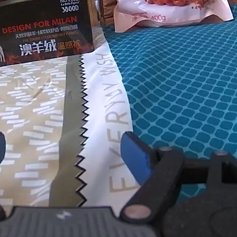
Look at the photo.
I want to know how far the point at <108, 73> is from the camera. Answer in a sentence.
The image puts the point at <108, 73> at a depth of 28 cm.

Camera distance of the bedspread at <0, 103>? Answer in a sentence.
Relative to the camera, the bedspread at <0, 103> sits at a depth of 24 cm.

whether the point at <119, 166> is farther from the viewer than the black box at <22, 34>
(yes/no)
no

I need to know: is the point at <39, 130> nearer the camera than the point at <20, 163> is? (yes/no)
no

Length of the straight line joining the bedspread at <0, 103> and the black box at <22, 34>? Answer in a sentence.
Going straight from the bedspread at <0, 103> to the black box at <22, 34> covers 12 cm.

